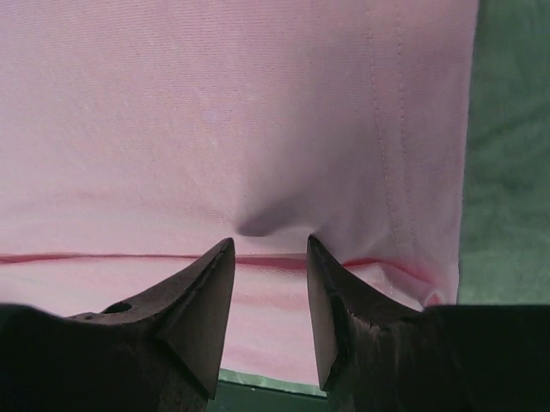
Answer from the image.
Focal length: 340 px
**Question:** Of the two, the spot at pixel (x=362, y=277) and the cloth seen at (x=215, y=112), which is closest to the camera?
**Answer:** cloth seen at (x=215, y=112)

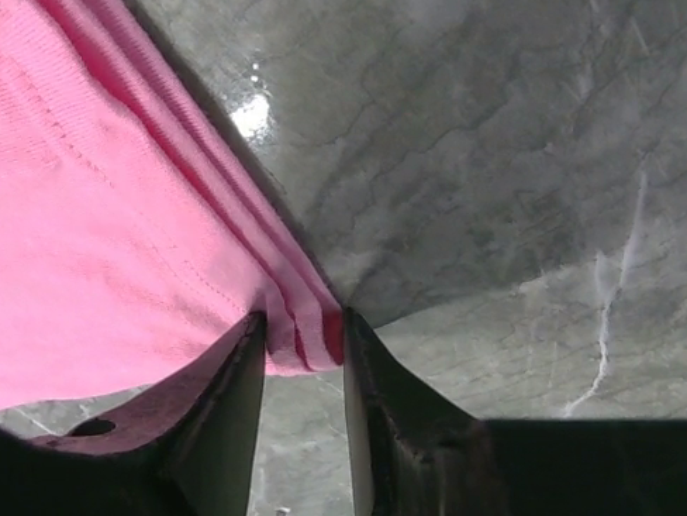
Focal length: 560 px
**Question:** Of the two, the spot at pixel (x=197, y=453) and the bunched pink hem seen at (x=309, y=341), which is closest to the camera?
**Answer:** spot at pixel (x=197, y=453)

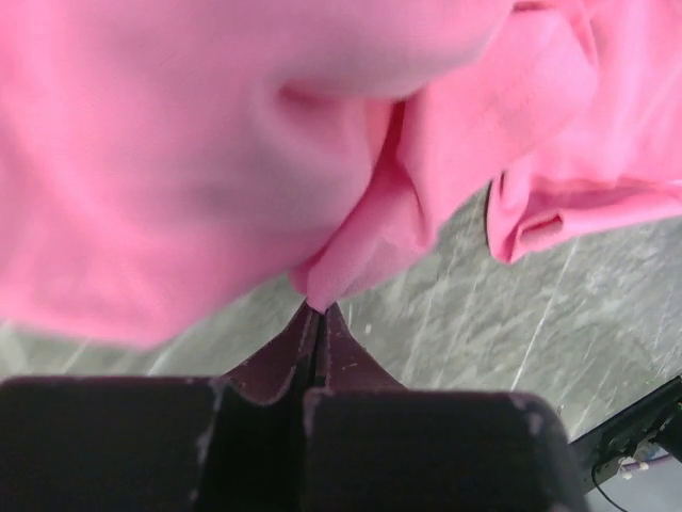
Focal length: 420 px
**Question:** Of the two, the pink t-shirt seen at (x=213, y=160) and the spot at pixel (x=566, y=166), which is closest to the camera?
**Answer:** pink t-shirt seen at (x=213, y=160)

